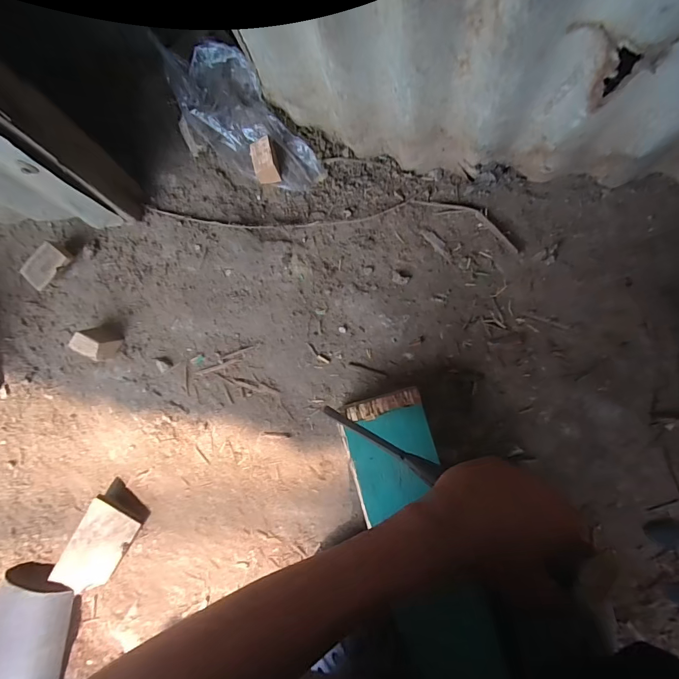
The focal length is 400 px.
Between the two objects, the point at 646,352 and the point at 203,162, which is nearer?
the point at 646,352

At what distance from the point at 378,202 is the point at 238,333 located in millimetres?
238

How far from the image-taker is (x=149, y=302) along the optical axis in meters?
0.502

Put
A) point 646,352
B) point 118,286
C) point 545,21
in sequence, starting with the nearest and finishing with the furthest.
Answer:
point 545,21
point 646,352
point 118,286

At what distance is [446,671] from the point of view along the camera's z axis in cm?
38.8

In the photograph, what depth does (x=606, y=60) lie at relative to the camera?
29.5cm

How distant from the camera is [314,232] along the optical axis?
0.503 metres

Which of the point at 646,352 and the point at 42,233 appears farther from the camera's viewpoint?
the point at 42,233

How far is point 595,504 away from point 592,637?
0.424 ft

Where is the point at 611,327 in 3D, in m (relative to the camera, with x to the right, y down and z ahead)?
(0.308, -0.014, 0.451)

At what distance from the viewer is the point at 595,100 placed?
0.331m

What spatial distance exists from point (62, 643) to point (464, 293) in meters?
0.646

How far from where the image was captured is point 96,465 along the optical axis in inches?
19.71

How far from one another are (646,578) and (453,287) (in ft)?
1.274

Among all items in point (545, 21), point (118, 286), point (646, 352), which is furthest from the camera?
point (118, 286)

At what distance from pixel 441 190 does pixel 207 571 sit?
54.4 centimetres

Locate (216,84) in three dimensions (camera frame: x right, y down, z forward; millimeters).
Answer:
(-155, -322, 503)

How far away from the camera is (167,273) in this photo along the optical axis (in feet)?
1.645

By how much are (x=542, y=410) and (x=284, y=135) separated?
45.7 centimetres

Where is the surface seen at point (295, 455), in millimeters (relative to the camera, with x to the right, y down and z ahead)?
(-53, 139, 479)

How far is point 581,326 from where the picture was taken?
456 millimetres

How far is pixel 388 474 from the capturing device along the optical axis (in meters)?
0.416
